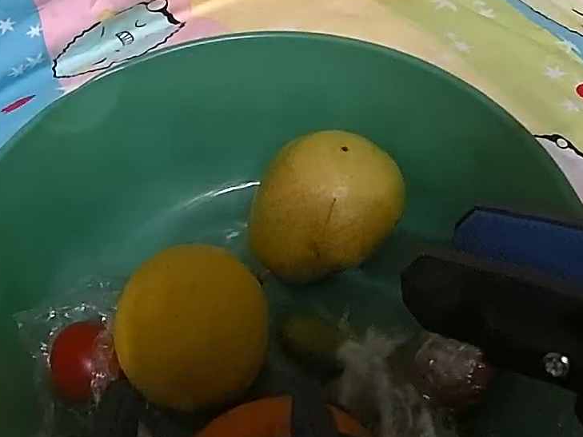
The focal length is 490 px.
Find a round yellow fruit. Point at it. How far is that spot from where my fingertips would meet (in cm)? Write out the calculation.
Where the fingertips would meet: at (219, 400), depth ≈ 13.1 cm
Round yellow fruit: at (191, 339), depth ≈ 15.1 cm
Forward = object depth - fingertip depth = 15.1 - 13.1 = 2.0 cm
Right of the fingertips ≈ -0.9 cm
Down from the fingertips ≈ -1.4 cm
Straight-line distance = √(forward² + right² + down²) = √(2.0² + (-0.9)² + (-1.4)²) = 2.6 cm
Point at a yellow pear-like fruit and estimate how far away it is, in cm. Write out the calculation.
Location: (325, 207)
Edges: (289, 281), (362, 136)
Apparent size = √((362 - 289)² + (281 - 136)²) = 162 px
True size ≈ 6.2 cm
Depth = focal length × true size / apparent size = 490 × 6.2 / 162 = 18.8 cm
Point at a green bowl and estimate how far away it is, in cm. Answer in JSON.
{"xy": [187, 127], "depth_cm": 20.0}
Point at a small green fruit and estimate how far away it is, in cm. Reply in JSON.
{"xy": [309, 339], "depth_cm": 16.7}
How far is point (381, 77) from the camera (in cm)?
17.2
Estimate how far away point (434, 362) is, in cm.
15.1
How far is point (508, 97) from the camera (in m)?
0.251
